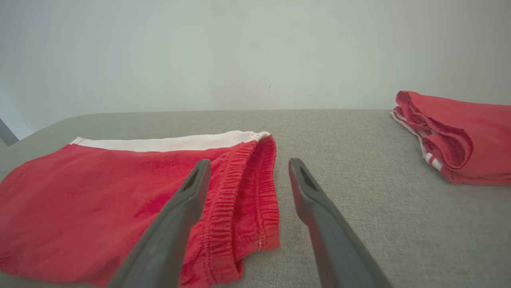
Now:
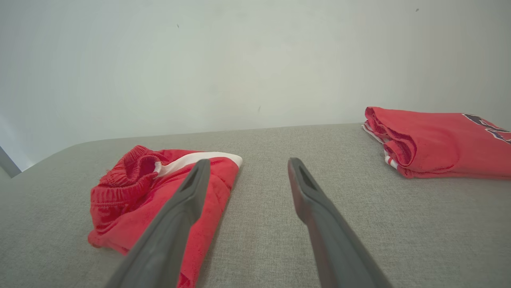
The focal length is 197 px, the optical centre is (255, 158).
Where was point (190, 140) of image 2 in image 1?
[190, 118]
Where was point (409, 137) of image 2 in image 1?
[462, 131]
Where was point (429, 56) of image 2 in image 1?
[473, 37]
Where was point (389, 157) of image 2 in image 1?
[432, 155]
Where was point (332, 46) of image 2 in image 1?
[361, 16]
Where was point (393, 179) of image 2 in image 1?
[435, 182]
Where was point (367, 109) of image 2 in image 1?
[400, 93]
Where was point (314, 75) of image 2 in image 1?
[336, 51]
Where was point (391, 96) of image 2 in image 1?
[422, 81]
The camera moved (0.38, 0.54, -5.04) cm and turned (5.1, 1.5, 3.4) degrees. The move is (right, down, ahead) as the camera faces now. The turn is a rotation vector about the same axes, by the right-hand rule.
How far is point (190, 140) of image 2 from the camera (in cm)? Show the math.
In image 1: (190, 118)
Lens distortion: small
With the camera's turn undone = (190, 118) rotated by (-5.1, -1.5, -3.4) degrees = (183, 140)
Shift in x = 183 - 190 = -7 px, too small to triangulate
Estimated depth ≈ 41.9 cm
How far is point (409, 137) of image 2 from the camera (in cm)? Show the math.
In image 1: (462, 131)
Lens distortion: too large to triangulate
Estimated depth ≈ 24.5 cm
